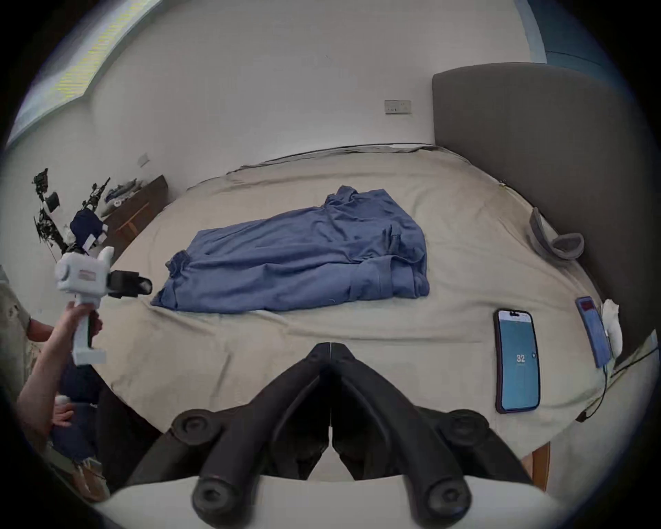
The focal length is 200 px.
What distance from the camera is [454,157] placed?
794 mm

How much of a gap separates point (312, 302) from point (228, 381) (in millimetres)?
184

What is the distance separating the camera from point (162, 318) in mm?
339

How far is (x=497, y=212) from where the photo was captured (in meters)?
0.41

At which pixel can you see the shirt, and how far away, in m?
(304, 260), 0.381 m

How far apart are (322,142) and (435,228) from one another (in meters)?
1.12

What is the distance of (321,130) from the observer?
1.12m

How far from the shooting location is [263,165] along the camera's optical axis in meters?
1.15

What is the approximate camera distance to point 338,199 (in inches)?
20.81

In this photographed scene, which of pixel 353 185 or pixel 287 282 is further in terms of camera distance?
pixel 353 185

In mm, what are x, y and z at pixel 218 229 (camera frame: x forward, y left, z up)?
(577, 372, 116)

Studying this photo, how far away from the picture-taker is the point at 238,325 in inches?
12.06

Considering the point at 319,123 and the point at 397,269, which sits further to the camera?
the point at 319,123

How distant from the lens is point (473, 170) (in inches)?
25.67

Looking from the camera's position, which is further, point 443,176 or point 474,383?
point 443,176

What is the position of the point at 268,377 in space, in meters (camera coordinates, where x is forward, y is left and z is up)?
(0.236, 0.086, -0.158)

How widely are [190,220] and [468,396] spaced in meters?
1.05

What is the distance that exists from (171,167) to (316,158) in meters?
1.39
